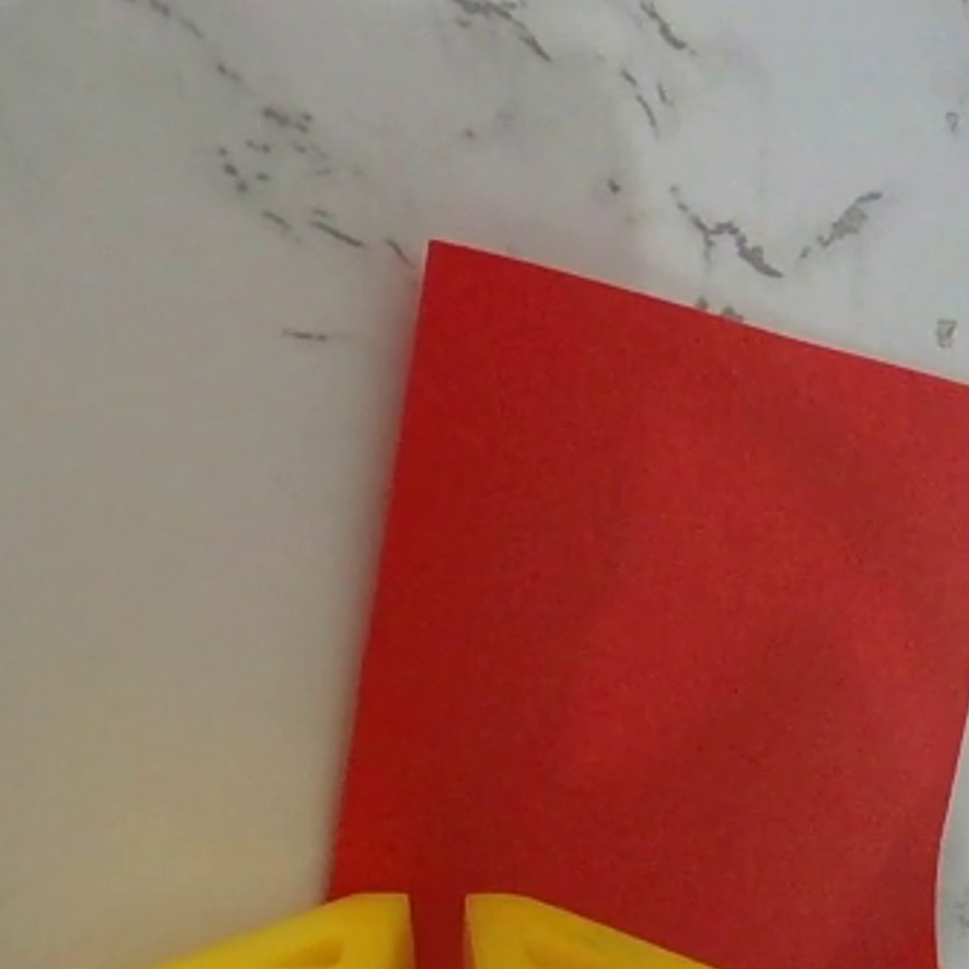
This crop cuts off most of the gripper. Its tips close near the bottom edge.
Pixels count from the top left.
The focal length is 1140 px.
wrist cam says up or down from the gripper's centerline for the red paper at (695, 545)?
up
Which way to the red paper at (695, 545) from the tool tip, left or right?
right
